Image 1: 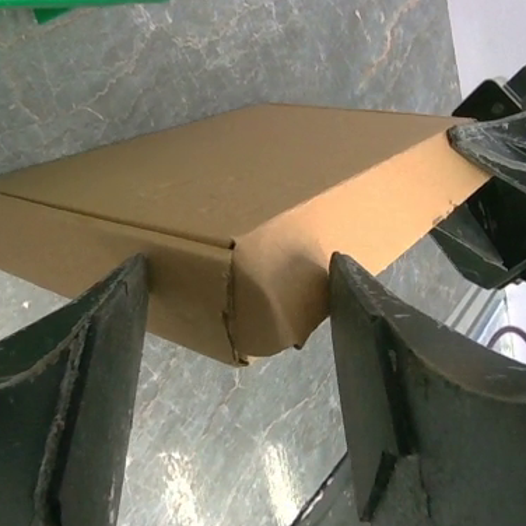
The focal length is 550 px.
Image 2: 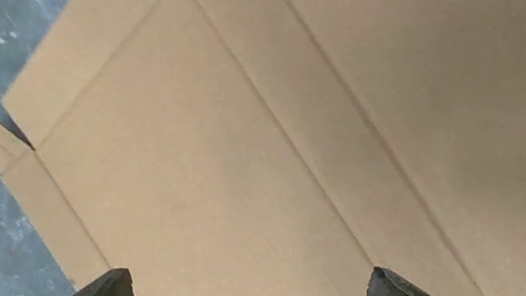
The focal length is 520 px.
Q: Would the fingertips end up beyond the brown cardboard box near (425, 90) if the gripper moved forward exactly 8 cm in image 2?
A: yes
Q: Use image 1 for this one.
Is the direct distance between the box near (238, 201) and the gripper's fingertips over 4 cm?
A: no
